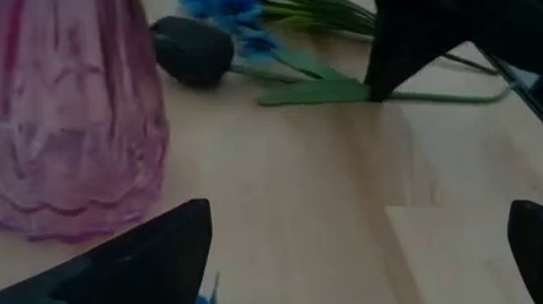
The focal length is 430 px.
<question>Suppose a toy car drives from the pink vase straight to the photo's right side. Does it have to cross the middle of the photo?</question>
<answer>Yes.</answer>
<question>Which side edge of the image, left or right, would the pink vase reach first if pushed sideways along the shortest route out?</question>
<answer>Left.</answer>
